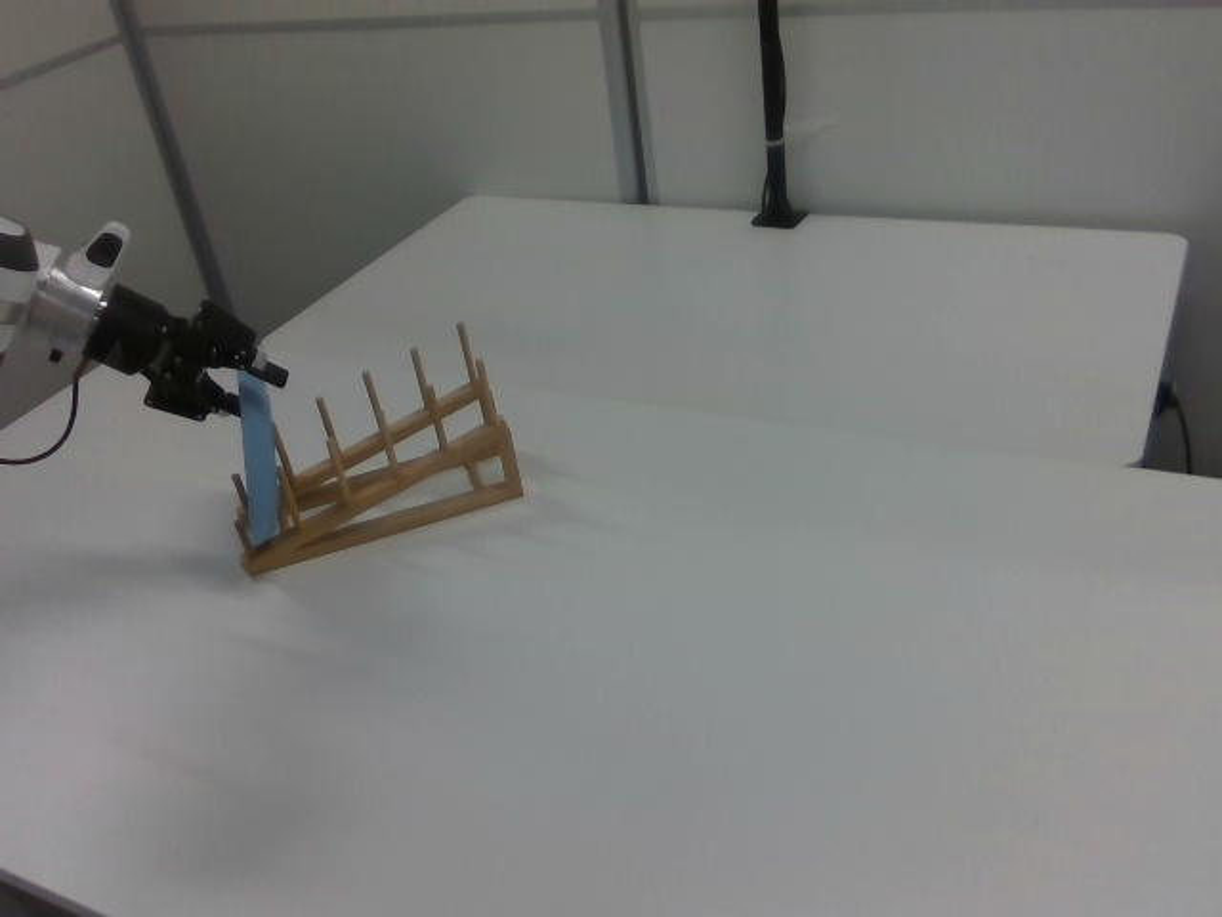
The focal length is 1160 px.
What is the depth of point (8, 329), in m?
0.965
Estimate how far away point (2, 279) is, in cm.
93.2
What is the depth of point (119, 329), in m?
1.061
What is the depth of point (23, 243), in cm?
95.6
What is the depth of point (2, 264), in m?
0.929
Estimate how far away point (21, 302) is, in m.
0.963
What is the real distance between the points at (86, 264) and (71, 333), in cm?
6.3
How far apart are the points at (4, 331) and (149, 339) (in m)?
0.135
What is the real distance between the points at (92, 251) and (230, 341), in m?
0.141
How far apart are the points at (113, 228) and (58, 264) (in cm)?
5.8
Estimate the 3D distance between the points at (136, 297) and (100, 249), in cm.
5.4
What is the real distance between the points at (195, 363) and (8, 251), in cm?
20.7
